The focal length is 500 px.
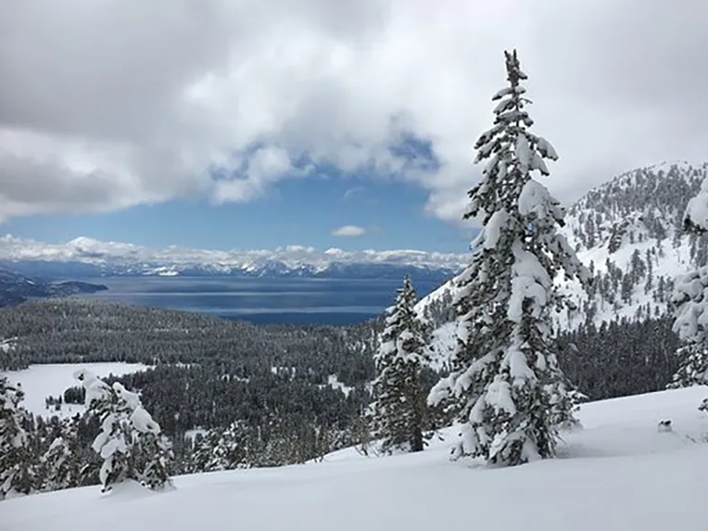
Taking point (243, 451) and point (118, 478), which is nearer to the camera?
point (118, 478)

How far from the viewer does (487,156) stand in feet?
39.5

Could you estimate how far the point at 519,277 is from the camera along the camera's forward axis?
36.6 feet

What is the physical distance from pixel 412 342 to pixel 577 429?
9612mm

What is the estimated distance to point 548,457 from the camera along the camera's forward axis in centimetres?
1108

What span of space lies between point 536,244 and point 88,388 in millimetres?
12006

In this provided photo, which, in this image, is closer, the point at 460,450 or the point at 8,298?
the point at 460,450

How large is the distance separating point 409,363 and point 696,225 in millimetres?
16651

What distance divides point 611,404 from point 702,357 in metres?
22.7

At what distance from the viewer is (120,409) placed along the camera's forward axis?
13.2 meters

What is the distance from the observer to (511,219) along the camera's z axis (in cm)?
1171

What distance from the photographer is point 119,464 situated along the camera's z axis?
1232 centimetres

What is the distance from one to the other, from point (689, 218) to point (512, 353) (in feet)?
15.2

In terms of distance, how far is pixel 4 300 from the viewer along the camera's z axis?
48.6m

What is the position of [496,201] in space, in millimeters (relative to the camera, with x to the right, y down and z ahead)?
(3406, -1534, 12091)

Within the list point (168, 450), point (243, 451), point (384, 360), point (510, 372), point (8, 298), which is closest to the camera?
point (510, 372)

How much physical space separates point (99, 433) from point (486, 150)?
40.6 ft

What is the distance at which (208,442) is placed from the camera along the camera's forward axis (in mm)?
75714

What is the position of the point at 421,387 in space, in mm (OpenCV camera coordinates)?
(3442, 6258, 25771)

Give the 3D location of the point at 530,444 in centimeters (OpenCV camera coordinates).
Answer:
(386, 391, 1106)

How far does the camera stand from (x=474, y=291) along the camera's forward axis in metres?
12.3

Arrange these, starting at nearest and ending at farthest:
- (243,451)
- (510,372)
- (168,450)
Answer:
(510,372) → (168,450) → (243,451)

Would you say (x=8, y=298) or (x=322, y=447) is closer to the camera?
(x=8, y=298)
